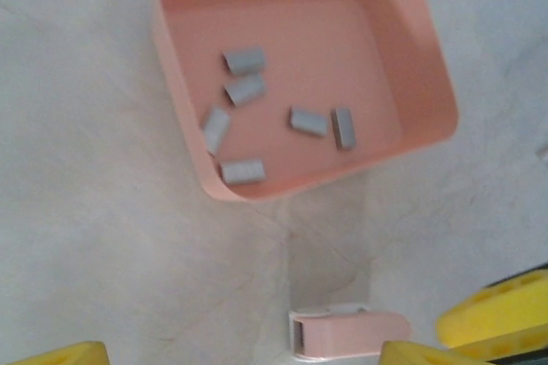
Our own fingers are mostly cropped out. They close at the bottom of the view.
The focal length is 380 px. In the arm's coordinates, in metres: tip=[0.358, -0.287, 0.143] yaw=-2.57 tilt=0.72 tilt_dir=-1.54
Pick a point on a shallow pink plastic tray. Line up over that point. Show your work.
Shallow pink plastic tray: at (347, 45)
Going straight down, the gripper lands at: (147, 315)
Gap right in the picture ≈ 0.135 m
Gap up in the picture ≈ 0.184 m
Picture right, in the arm's axes = (cos(yaw), sin(yaw)) = (cos(-2.57), sin(-2.57)) = (-0.841, -0.541)
Picture up, in the arm's axes = (-sin(yaw), cos(yaw)) = (0.541, -0.841)
Move = gap right * picture right + gap up * picture up = 0.135 * (-0.841, -0.541) + 0.184 * (0.541, -0.841) = (-0.014, -0.228) m
Goal = tip + move = (0.358, -0.287) + (-0.014, -0.228) = (0.344, -0.515) m
Length of the move = sqrt((-0.014)^2 + (-0.228)^2) = 0.228 m
Lined up before moving (within 0.02 m)? 0.228 >= 0.02, so no
